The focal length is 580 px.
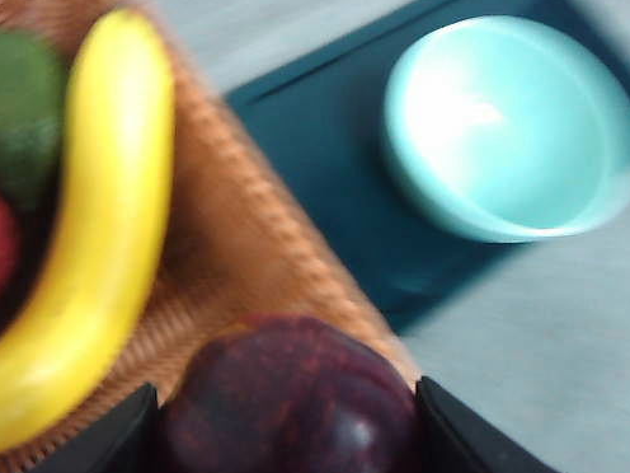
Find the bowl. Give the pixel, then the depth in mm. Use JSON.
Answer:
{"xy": [515, 125], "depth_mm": 348}

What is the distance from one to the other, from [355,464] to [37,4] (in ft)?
0.863

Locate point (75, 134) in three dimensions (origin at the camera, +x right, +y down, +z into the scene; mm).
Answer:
(-101, -43, 241)

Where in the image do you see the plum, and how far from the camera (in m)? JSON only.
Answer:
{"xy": [286, 441], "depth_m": 0.093}

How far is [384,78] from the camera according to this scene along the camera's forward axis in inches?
14.17

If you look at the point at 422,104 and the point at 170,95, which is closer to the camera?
the point at 170,95

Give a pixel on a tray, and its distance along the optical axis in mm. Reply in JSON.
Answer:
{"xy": [324, 125], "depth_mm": 339}

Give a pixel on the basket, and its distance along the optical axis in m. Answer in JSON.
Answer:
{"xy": [243, 234], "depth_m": 0.262}

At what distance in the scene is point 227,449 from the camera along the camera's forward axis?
94 mm

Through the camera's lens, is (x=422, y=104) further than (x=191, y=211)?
Yes

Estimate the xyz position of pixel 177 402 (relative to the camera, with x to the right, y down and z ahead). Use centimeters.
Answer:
(-2.6, 3.2, 10.8)

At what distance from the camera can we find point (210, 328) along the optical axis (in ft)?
0.926

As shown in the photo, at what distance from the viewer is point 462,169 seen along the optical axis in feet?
1.137

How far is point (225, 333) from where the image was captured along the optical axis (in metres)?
0.115

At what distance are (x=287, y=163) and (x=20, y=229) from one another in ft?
0.464

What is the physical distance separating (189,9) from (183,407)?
301 millimetres

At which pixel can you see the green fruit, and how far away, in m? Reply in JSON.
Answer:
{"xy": [6, 106], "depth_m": 0.241}

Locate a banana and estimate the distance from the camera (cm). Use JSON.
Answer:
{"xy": [83, 246], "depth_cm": 23.4}

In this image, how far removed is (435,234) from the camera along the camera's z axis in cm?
33.0

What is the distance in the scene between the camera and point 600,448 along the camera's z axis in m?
0.306

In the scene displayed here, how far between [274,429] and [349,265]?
0.724 ft

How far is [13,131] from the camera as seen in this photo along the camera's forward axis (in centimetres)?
24.1

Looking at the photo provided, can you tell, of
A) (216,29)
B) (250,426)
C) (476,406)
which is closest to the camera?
(250,426)
